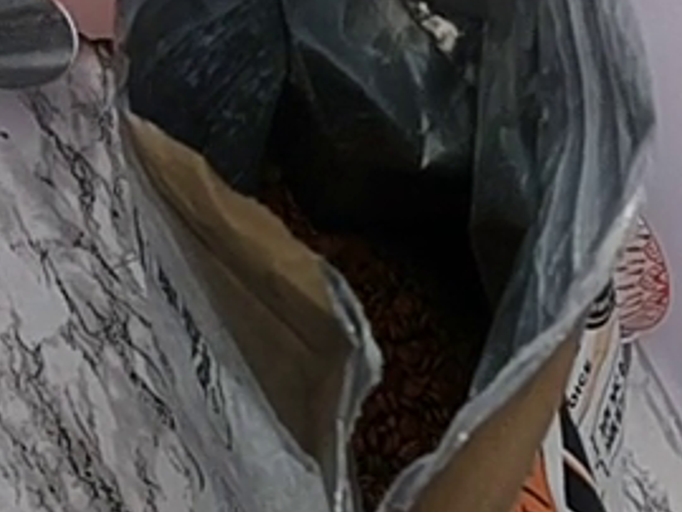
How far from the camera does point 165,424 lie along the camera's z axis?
36.3 centimetres

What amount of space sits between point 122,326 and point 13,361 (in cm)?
5.6

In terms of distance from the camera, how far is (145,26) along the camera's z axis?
0.147 metres

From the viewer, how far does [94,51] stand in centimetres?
45.8

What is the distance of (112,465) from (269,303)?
261 millimetres

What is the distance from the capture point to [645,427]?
584 mm

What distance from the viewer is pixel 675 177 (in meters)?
0.635

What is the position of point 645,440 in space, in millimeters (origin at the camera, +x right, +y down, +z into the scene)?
(212, 130, 574)

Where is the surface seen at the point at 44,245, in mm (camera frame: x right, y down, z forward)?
(-132, -4, 374)

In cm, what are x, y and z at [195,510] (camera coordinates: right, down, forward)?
(-6.1, 10.6, 34.9)

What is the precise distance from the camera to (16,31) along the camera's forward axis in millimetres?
370

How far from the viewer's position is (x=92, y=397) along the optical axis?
34.9cm

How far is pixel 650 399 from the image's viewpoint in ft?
1.994

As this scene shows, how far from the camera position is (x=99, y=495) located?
1.074 feet

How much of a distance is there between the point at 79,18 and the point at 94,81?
0.037 m
